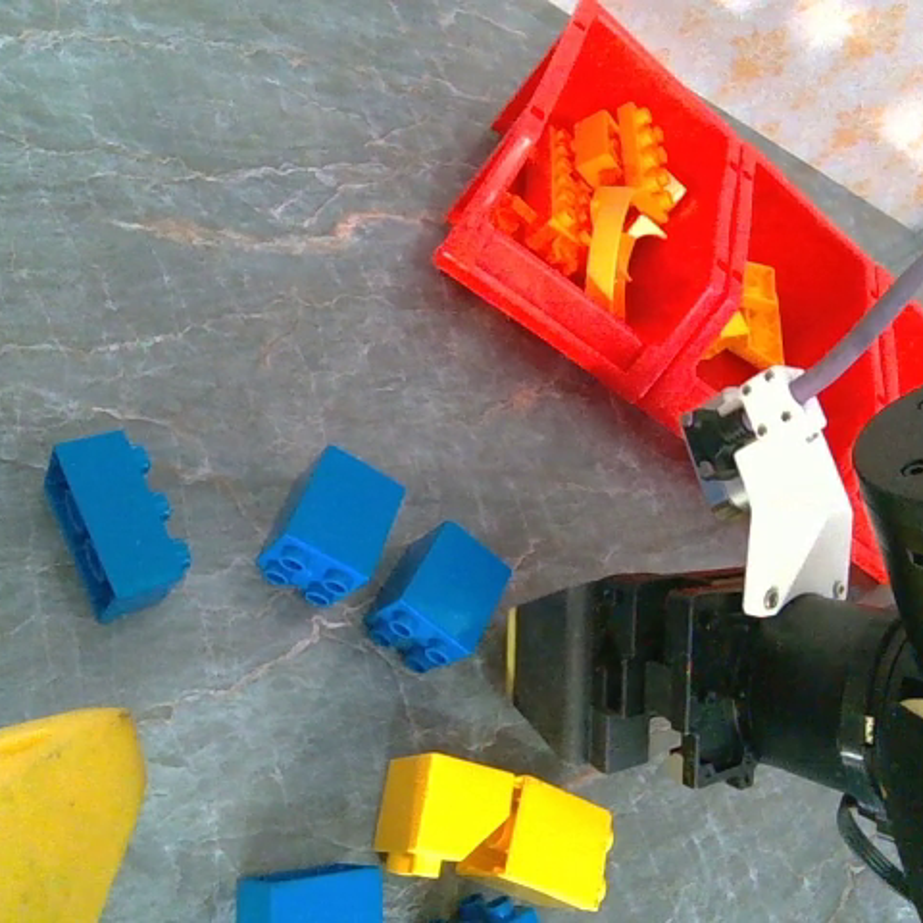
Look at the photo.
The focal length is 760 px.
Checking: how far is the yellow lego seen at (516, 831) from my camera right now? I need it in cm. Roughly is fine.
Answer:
24 cm
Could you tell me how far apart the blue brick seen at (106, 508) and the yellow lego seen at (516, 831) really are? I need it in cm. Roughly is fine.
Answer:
16 cm
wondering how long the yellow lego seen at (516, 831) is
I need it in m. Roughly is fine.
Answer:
0.08 m
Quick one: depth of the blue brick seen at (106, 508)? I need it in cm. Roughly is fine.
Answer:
21 cm
